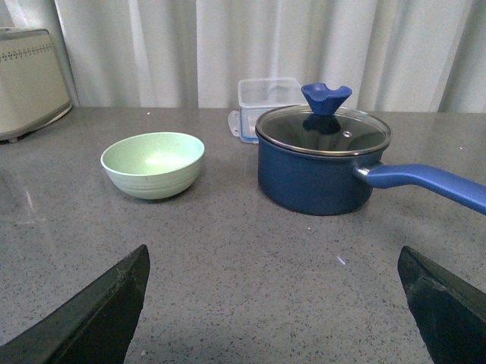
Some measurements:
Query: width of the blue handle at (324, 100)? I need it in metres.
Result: around 0.047 metres
